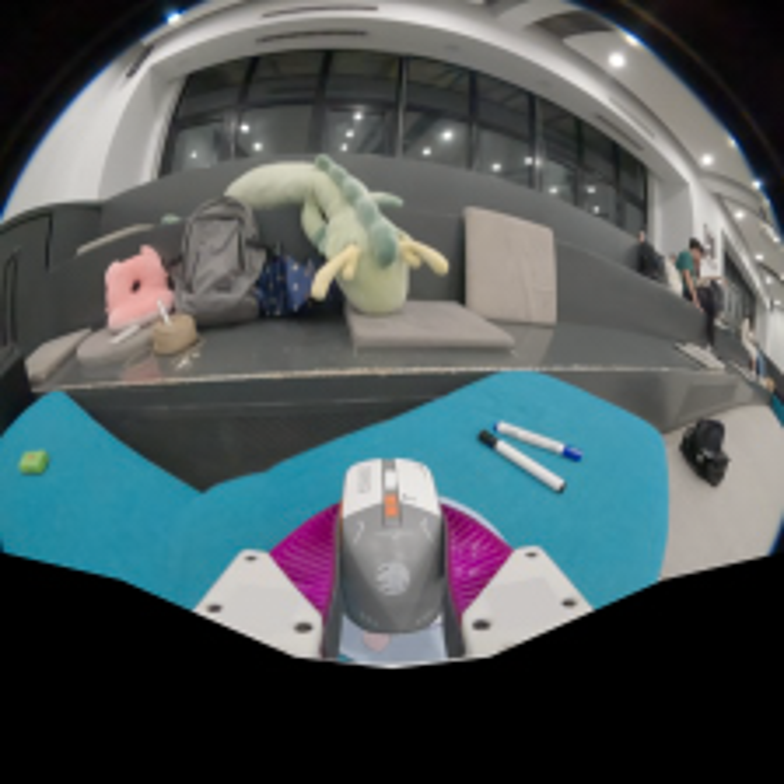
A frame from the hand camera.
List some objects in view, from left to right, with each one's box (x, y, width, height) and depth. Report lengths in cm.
- beige cushion: [154, 315, 46, 42], 64.9 cm
- gray backpack: [168, 196, 98, 130], 79.4 cm
- green dragon plush toy: [228, 154, 220, 161], 77.6 cm
- dark blue bag: [259, 245, 84, 73], 88.4 cm
- beige cushion: [346, 301, 168, 49], 86.1 cm
- beige cushion: [466, 206, 90, 120], 110.8 cm
- black marker: [480, 430, 87, 64], 39.9 cm

